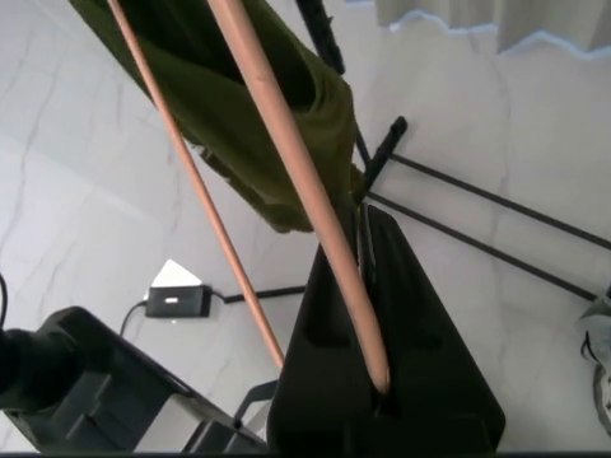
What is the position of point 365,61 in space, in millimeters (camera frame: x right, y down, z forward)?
(215, -591, 1432)

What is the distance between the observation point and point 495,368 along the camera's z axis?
0.997 meters

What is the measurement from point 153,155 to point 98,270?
0.485m

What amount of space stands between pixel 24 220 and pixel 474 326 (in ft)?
5.927

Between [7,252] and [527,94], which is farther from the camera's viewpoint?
[7,252]

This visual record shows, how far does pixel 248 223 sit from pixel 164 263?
34.4cm

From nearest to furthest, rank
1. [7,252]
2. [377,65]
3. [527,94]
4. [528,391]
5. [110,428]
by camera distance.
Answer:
1. [110,428]
2. [528,391]
3. [527,94]
4. [377,65]
5. [7,252]

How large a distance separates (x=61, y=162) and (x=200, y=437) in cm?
175.6

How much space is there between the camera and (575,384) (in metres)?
0.930

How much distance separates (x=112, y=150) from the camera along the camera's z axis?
68.40 inches

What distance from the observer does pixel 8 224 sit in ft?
5.893

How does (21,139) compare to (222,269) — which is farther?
(21,139)

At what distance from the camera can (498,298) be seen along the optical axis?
3.435ft

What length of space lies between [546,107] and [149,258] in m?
1.385

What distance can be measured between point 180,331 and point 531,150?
1.206 m

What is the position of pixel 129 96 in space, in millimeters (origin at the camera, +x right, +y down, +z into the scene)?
(-772, -585, 1822)

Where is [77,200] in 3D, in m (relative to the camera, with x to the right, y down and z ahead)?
(-0.934, -0.118, 1.707)

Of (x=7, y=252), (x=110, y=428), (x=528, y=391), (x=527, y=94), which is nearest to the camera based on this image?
(x=110, y=428)

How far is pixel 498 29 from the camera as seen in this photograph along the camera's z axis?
1.211 metres

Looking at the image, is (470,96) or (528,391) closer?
(528,391)

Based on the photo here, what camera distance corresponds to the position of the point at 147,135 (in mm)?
1699

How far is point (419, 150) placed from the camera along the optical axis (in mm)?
1256

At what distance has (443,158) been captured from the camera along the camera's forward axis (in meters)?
1.221
